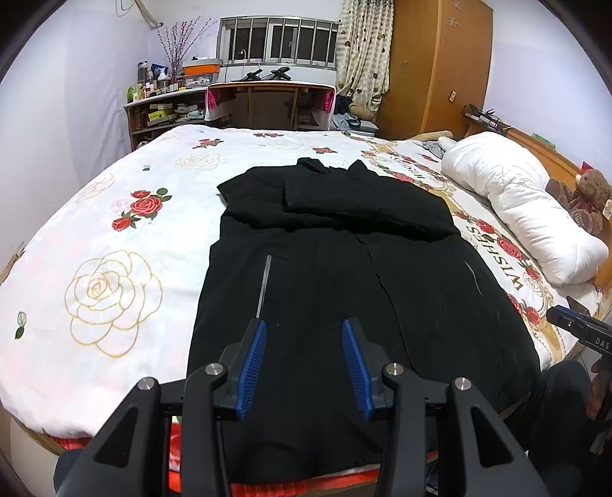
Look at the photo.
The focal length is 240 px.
> Please estimate how far the spot at pixel (349, 71) lies from the spot at pixel (248, 298). Use centimetres.
roughly 212.7 centimetres
> Give the depth of the spot at pixel (349, 71) relative to the camera. Use centimetres.
roughly 148.8 centimetres
> hey which is further back, the spot at pixel (281, 243) or the spot at pixel (330, 63)
the spot at pixel (330, 63)
> Which is closer: the spot at pixel (207, 253), the spot at pixel (338, 146)?
the spot at pixel (207, 253)
> Is the spot at pixel (248, 298) nearer to the point the photo was taken from than the spot at pixel (348, 121)? Return a boolean.
true
> Based on this photo, what's the distance between the spot at pixel (281, 243) and the spot at pixel (207, 253) (centimetres)?
roughly 12.5 centimetres
